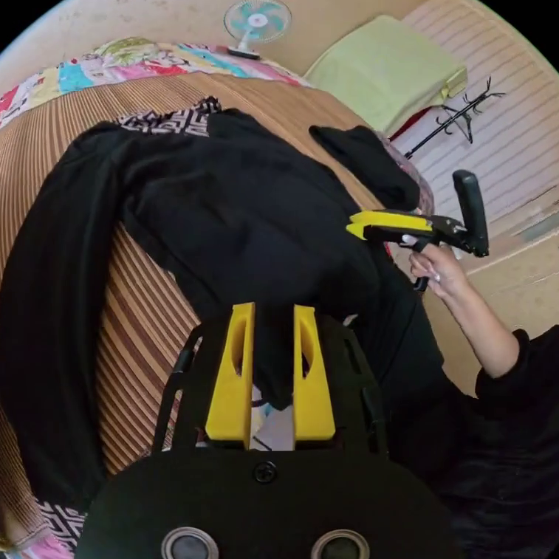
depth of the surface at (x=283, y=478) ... 3.7 centimetres
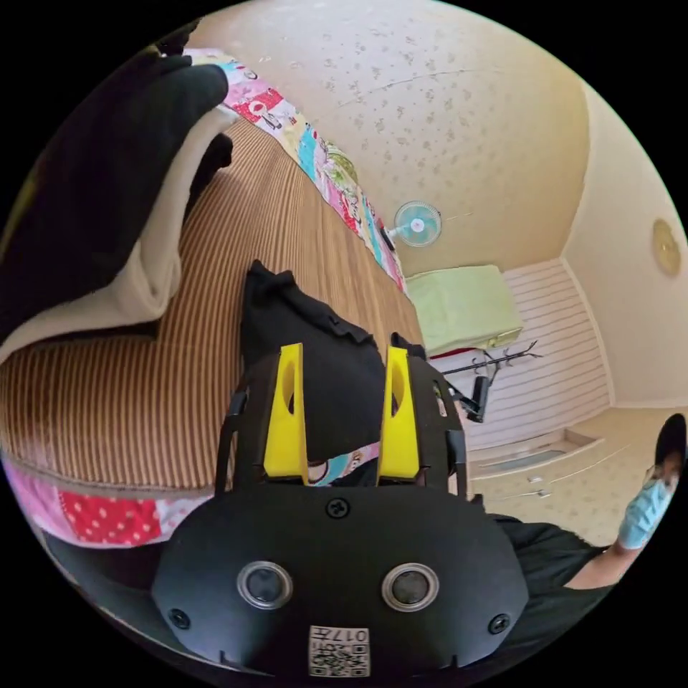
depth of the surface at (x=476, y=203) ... 135.5 centimetres
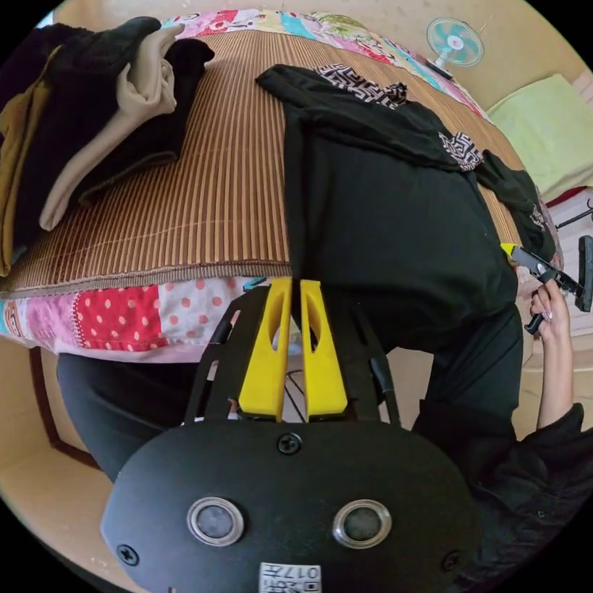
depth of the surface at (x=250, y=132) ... 23.2 centimetres
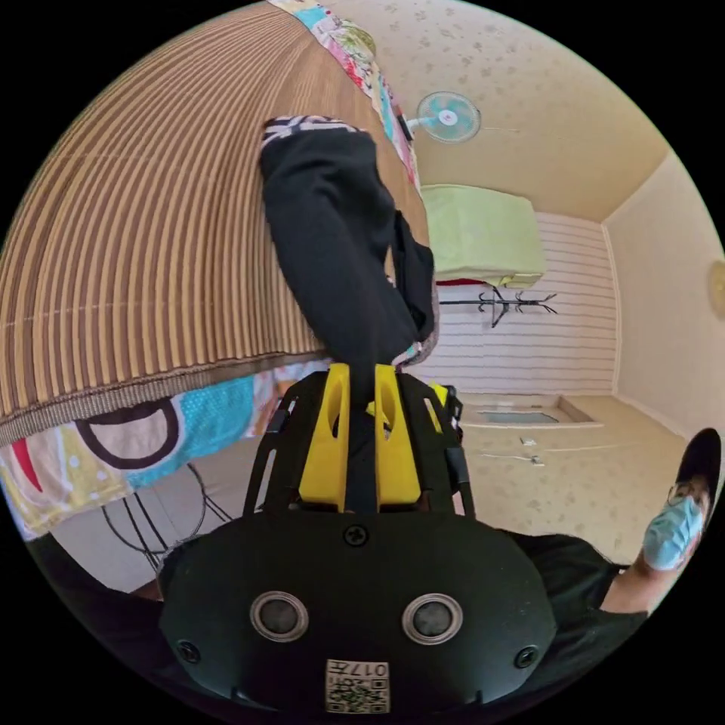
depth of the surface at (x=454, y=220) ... 171.3 centimetres
